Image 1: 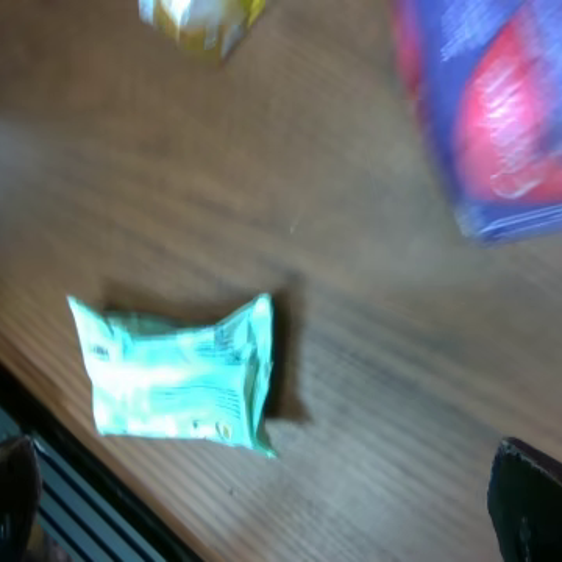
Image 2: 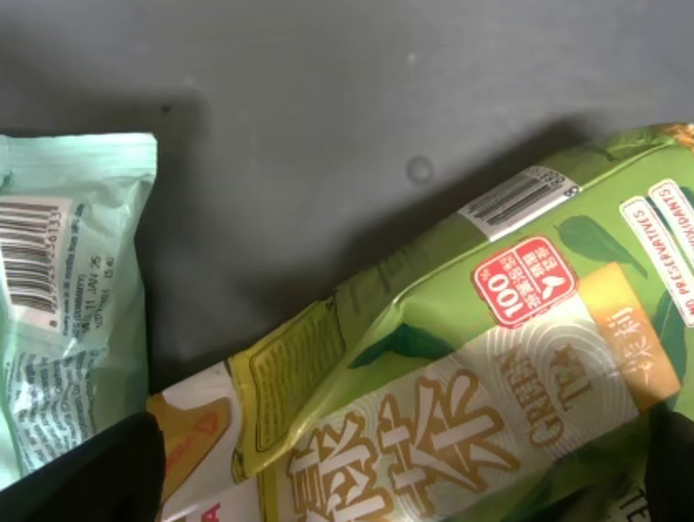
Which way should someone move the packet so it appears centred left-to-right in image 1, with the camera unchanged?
right
